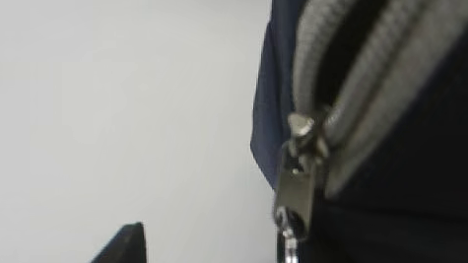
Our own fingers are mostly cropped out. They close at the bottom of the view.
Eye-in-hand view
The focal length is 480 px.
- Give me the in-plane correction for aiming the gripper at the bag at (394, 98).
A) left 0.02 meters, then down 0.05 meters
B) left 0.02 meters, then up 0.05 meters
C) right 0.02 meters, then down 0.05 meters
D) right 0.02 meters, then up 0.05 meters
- D)
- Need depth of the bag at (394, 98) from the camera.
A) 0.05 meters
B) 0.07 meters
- B)
